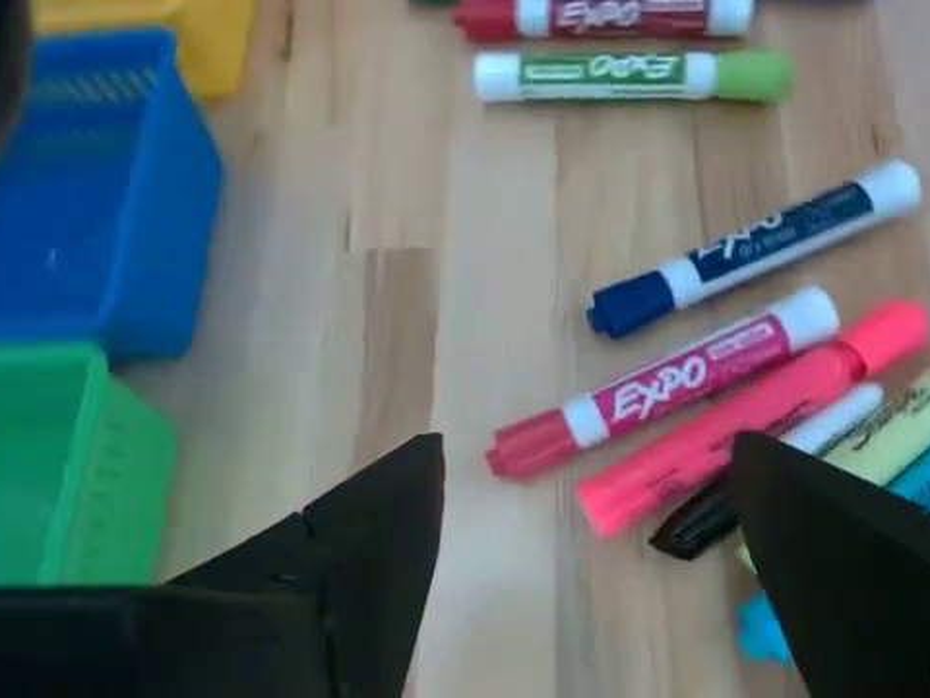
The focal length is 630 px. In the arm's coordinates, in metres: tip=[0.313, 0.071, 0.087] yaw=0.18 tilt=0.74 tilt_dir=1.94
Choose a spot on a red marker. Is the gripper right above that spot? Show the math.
Red marker: pixel (669, 388)
Spot straight below the gripper: (621, 520)
Offset right in the image ~ 0.018 m
Offset up in the image ~ 0.041 m
Image right, in the arm's axes = (cos(yaw), sin(yaw)) = (cos(0.18), sin(0.18)) = (0.984, 0.179)
Image up, in the arm's axes = (-sin(yaw), cos(yaw)) = (-0.179, 0.984)
Move = offset right * image right + offset up * image up = 0.018 * (0.984, 0.179) + 0.041 * (-0.179, 0.984) = (0.010, 0.044) m
Goal = tip + move = (0.313, 0.071) + (0.010, 0.044) = (0.323, 0.115) m
Length of the move = sqrt(0.010**2 + 0.044**2) = 0.045 m
Lined up (within 0.02 m)? 0.045 >= 0.02, so no
